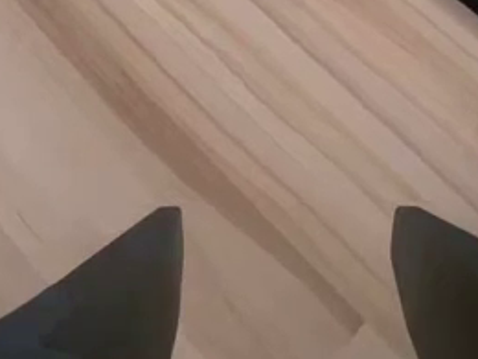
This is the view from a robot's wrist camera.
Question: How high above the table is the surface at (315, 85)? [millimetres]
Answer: 0 mm.

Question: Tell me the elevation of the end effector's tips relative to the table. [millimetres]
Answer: 301 mm.

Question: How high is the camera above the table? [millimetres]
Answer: 408 mm.

